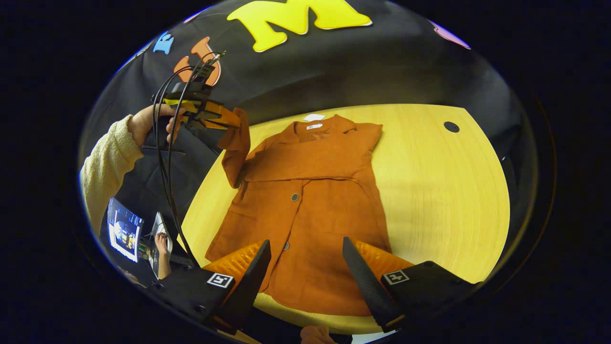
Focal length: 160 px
point [341, 278] z-depth - 20.4cm
depth to point [397, 169] - 29.5cm
point [338, 97] range from camera - 48.1cm
Distance (point [338, 97], point [291, 132]) - 22.7cm
farther from lens, point [291, 132] or point [319, 70] - point [291, 132]
depth at point [239, 182] - 47.4cm
